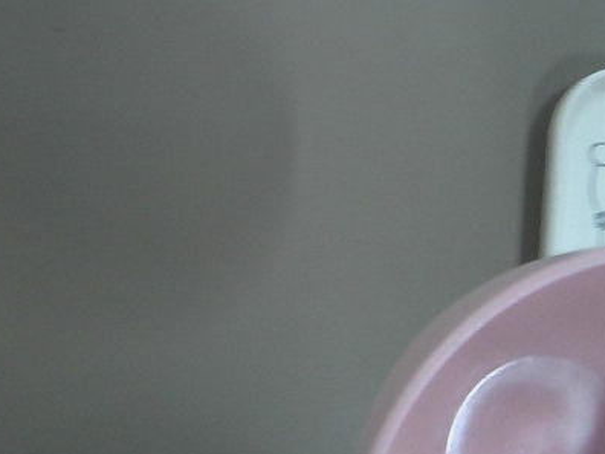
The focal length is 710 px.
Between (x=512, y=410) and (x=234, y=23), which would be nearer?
(x=512, y=410)

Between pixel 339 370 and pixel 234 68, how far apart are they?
0.138 metres

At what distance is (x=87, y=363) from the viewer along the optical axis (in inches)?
11.12

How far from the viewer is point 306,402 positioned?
311 millimetres

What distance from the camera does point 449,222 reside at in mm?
325

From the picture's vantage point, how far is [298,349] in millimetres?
308

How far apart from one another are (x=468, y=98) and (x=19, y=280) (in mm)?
207

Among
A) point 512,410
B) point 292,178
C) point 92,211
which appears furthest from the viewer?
point 292,178

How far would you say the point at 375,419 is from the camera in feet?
0.568

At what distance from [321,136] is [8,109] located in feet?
0.412

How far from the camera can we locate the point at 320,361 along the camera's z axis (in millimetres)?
311

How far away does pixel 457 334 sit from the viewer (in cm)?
16.8

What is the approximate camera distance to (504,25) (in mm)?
326

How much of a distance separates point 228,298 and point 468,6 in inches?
6.69

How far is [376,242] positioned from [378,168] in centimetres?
3.2

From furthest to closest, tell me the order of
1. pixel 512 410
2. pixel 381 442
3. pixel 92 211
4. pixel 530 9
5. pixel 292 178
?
1. pixel 530 9
2. pixel 292 178
3. pixel 92 211
4. pixel 512 410
5. pixel 381 442

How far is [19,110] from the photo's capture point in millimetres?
268

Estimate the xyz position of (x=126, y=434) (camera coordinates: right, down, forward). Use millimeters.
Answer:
(-70, 82, 289)

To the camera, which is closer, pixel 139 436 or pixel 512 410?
pixel 512 410

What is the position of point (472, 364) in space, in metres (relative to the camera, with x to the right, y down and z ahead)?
(0.049, 0.040, 0.210)

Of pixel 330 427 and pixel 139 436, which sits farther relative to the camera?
pixel 330 427

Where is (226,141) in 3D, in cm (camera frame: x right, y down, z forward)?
(-3.1, -3.5, 29.2)

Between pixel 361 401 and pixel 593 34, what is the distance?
0.207 metres
